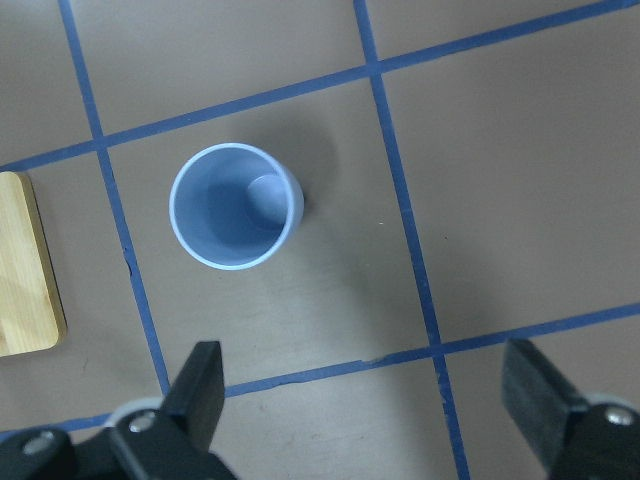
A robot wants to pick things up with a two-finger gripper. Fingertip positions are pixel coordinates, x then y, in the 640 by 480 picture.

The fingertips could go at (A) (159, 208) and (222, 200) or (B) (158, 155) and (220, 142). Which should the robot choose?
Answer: A

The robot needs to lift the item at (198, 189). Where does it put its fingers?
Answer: [[229, 135], [244, 273]]

